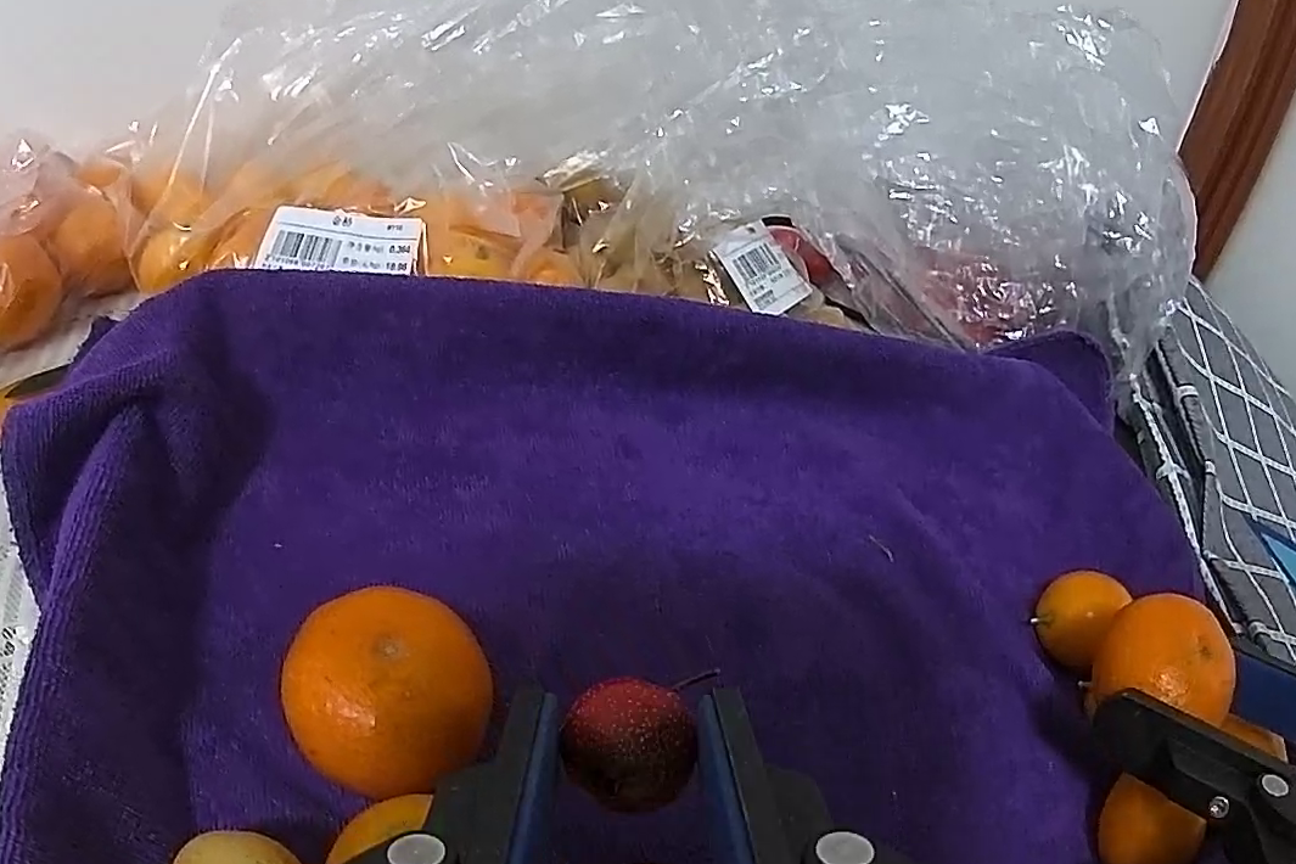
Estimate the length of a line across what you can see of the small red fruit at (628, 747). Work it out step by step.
True size ≈ 2.2 cm
Opposite edges: (628, 678), (628, 812)
Size in the image = 812 - 678 = 134 px
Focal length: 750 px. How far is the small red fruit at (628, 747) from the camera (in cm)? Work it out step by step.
Depth = focal length × true size / size in the image = 750 × 2.2 / 134 = 12.3 cm
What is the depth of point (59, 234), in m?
0.203
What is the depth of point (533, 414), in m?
0.221
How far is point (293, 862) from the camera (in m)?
0.105
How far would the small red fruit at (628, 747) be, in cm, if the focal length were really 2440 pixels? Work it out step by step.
Depth = focal length × true size / size in the image = 2440 × 2.2 / 134 = 40.1 cm
